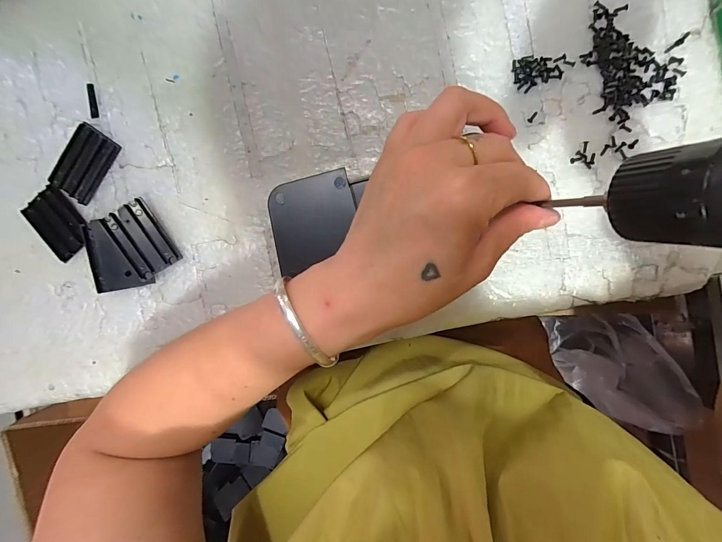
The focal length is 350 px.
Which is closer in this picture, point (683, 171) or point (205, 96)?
point (683, 171)

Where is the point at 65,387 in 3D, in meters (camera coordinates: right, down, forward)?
(-0.250, 0.099, 0.293)

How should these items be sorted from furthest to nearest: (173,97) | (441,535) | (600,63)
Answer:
(173,97), (600,63), (441,535)

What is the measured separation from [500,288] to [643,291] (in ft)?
0.341

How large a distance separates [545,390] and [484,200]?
0.217m

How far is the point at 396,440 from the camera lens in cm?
21.4

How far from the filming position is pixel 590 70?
0.797ft

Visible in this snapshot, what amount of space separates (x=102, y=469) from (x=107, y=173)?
211 mm

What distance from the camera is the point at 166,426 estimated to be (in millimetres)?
196

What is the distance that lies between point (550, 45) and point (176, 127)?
11.06 inches

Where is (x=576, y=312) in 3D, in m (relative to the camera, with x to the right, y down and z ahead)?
(0.487, 0.095, 0.782)

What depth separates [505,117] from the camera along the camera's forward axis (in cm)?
17.7

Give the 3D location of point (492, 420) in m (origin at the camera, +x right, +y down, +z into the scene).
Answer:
(0.091, 0.103, 0.239)

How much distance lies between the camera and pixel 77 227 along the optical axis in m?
0.271

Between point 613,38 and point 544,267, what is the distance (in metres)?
0.164

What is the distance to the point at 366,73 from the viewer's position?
25.4 centimetres

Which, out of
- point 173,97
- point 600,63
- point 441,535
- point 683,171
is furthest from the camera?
point 173,97

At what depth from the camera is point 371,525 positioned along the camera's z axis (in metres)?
0.162

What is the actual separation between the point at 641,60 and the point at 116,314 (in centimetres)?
43.6

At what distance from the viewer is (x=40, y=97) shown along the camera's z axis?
274mm

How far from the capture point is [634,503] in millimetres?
153

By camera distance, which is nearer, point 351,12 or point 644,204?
point 644,204

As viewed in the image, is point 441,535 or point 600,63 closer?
point 441,535
